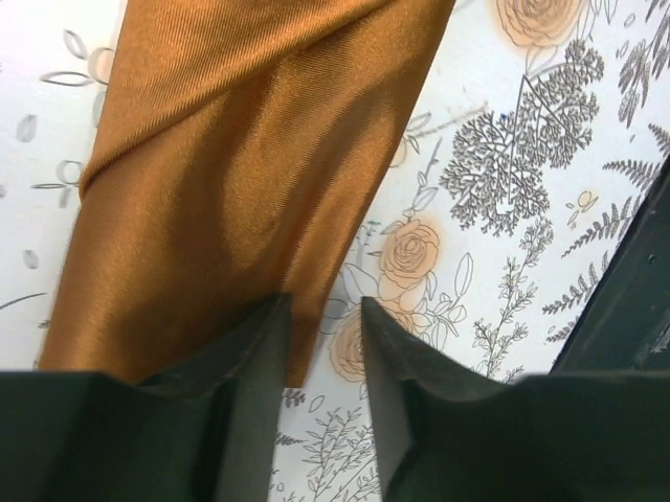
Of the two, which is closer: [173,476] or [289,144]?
[173,476]

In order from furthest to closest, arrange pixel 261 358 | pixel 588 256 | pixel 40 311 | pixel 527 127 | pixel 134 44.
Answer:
pixel 588 256 → pixel 527 127 → pixel 40 311 → pixel 134 44 → pixel 261 358

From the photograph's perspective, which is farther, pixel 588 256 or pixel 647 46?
pixel 588 256

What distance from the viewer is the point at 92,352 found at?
0.122 m

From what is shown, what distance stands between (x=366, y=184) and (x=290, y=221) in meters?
0.030

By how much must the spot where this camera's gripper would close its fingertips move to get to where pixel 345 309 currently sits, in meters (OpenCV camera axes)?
(0.009, 0.004, 0.015)

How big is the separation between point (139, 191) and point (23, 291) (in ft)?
0.164

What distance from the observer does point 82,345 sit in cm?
12.1

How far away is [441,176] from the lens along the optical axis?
0.157 m

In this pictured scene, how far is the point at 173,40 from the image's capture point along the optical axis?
0.108 metres

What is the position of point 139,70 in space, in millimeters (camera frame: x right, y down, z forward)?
(-50, -49, 109)

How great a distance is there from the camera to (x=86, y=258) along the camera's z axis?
0.118 meters

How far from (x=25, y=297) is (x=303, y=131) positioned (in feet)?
0.330

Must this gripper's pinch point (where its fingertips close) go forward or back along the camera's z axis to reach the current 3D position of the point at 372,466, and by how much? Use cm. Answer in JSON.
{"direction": "back", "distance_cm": 5.6}

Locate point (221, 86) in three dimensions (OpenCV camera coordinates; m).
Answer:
(-0.030, -0.047, 0.115)

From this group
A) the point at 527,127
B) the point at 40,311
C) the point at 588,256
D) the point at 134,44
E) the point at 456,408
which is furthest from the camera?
the point at 588,256

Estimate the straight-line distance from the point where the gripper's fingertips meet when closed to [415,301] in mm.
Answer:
46

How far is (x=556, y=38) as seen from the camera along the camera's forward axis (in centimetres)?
15.3

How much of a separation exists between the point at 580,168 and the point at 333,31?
0.126 m

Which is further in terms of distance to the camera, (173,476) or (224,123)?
(224,123)

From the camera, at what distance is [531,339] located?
0.677 ft

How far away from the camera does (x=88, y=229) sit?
0.117 m

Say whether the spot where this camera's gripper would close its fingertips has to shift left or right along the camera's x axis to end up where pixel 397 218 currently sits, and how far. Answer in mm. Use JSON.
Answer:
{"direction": "right", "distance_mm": 28}

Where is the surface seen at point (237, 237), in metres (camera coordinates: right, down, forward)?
(-0.030, -0.006, 0.137)

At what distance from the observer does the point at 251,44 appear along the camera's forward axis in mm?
114

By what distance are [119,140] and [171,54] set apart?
0.088ft

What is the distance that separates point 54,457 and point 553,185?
194 mm
